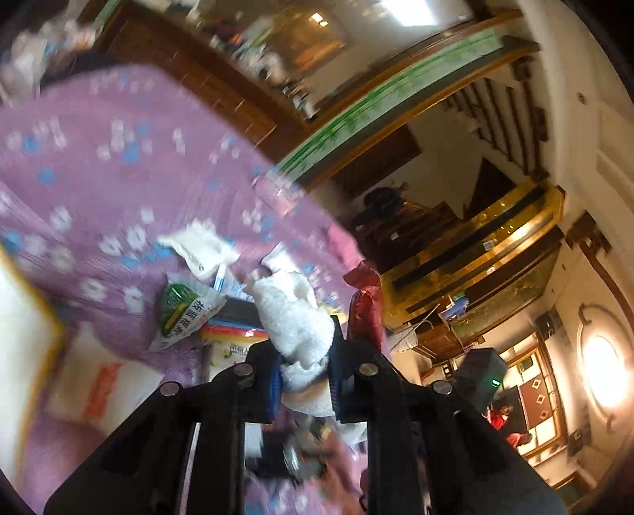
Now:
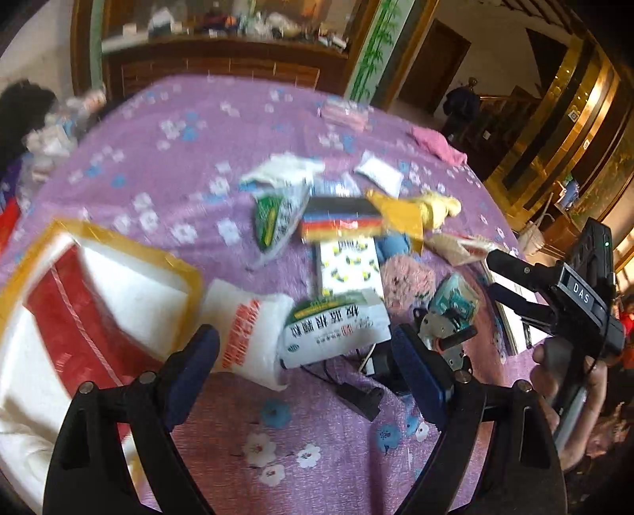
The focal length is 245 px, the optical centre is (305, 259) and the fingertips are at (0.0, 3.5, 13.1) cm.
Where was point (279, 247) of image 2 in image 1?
[179, 338]
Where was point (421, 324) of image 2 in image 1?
[290, 435]
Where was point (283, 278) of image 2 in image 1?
[174, 364]
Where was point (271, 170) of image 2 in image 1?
[189, 243]
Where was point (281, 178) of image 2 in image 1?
[196, 258]
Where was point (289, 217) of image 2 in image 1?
[195, 315]
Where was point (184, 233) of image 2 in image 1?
[91, 287]
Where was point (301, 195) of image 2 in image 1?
[214, 302]
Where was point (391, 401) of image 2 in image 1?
[256, 487]
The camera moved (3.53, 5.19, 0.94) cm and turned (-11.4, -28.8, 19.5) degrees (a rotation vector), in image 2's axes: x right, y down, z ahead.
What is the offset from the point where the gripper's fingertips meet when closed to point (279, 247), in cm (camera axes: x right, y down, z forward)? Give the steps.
In image 1: (179, 338)
Lens distortion: too large to triangulate
Estimated depth ≈ 20.4 cm
Right of the camera = (x - centre x) × depth / focal length = (279 - 305) × 20.4 / 245 = -2.2 cm
Down from the camera = (y - centre y) × depth / focal length = (247 - 259) × 20.4 / 245 = -1.0 cm
From the fingertips = (right, down, depth) - fingertips = (-2.2, -1.0, 20.4) - (0.0, 3.5, 13.1) = (-2.2, -4.5, 7.3) cm
Would closing now pinch that exact spot? no
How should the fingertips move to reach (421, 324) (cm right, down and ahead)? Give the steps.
In image 1: (290, 435)
Lens distortion: noticeable, but triangulation still works here
Corrected for the turn = (290, 435) rotated by (11.4, 28.8, -19.5) degrees = (470, 364)
Shift in x = 470 - 421 = 49 px
Pixels from centre = 470 - 305 = 165 px
Depth = (focal length × move right - pixels from centre × move ahead) / shift = (245 × 3.53 - 165 × 0.94) / 49 = (864.85 - 155.1) / 49 = 709.75 / 49 = 14.5 cm
Right of the camera ≈ 7.7 cm
Down from the camera ≈ 4.3 cm
From the fingertips = (right, down, depth) - fingertips = (7.7, 4.3, 14.5) - (0.0, 3.5, 13.1) = (7.7, 0.8, 1.4) cm
Would closing now pinch that exact spot? no
